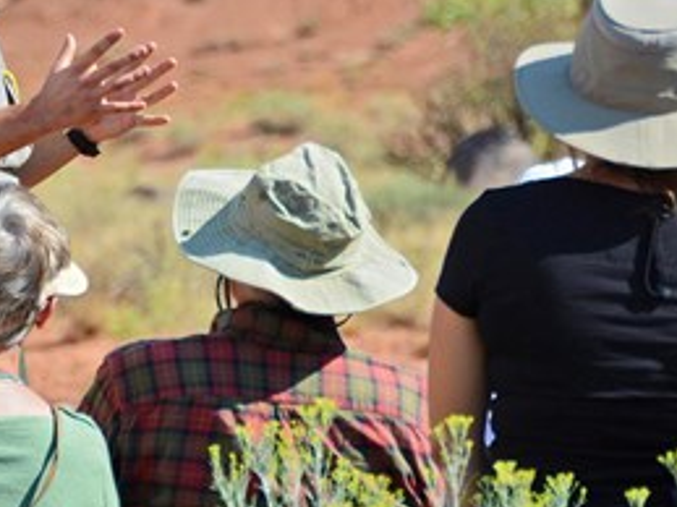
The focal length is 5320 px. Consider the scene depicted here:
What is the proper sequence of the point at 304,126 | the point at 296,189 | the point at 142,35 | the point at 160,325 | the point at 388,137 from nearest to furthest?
the point at 296,189, the point at 160,325, the point at 388,137, the point at 304,126, the point at 142,35

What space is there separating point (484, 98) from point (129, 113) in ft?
109

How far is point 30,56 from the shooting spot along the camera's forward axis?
237 ft

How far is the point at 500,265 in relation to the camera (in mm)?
7366

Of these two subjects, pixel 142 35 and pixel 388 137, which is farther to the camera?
pixel 142 35

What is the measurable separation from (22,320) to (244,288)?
1.01m

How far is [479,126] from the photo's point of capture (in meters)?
43.2

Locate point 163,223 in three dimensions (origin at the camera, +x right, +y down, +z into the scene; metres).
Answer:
(-1.08, -0.19, 32.88)

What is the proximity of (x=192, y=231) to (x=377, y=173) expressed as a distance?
1358 inches

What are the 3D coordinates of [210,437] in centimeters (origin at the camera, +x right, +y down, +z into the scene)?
(-21, 30, 859)

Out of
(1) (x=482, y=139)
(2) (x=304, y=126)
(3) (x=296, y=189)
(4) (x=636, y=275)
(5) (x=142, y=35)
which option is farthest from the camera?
(5) (x=142, y=35)

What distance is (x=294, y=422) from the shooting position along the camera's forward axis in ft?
28.4

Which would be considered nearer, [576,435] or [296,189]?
[576,435]

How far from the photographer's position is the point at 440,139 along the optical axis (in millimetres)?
44181

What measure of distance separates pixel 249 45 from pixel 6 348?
6482cm

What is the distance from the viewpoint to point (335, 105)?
62527 mm

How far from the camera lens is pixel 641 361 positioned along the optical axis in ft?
24.3

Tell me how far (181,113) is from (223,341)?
2136 inches

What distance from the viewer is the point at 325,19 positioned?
246 ft

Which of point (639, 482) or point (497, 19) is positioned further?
point (497, 19)

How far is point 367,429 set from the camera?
8.64 meters

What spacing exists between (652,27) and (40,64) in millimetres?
63721

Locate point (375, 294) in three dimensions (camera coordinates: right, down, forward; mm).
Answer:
(61, 68, 8867)
